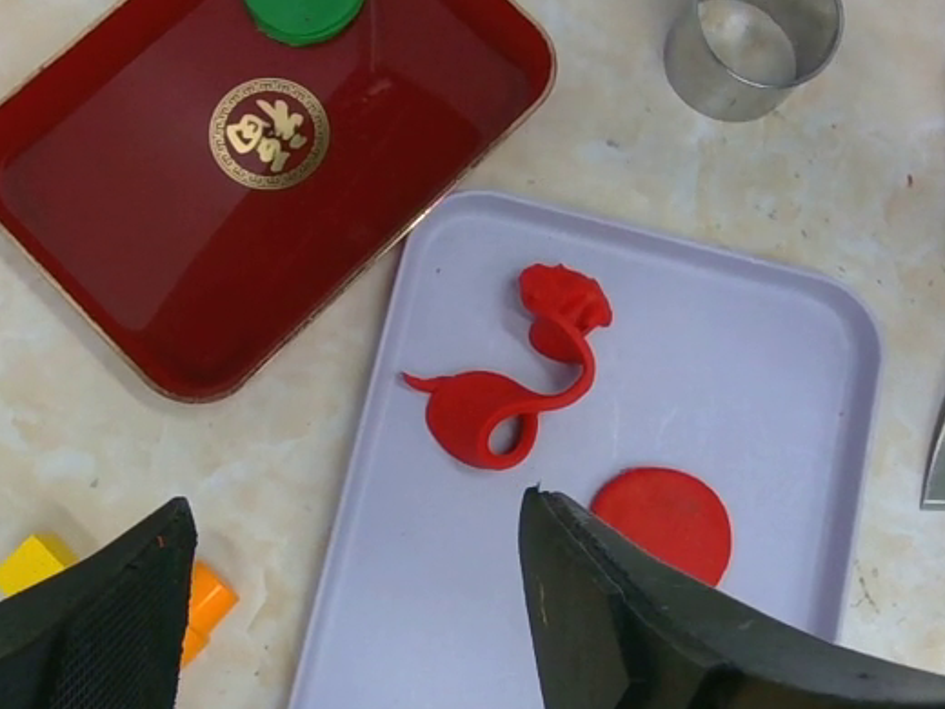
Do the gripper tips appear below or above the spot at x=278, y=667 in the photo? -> The gripper tips appear above the spot at x=278, y=667 in the photo.
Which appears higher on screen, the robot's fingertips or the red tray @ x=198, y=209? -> In the image, the red tray @ x=198, y=209 appears higher than the robot's fingertips.
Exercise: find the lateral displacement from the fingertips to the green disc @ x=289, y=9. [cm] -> Just about 4 centimeters to the left.
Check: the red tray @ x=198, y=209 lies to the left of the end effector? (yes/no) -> yes
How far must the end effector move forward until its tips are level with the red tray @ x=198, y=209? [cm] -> It's 22 centimeters.
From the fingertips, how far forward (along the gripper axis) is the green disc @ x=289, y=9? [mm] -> 300 millimeters more.
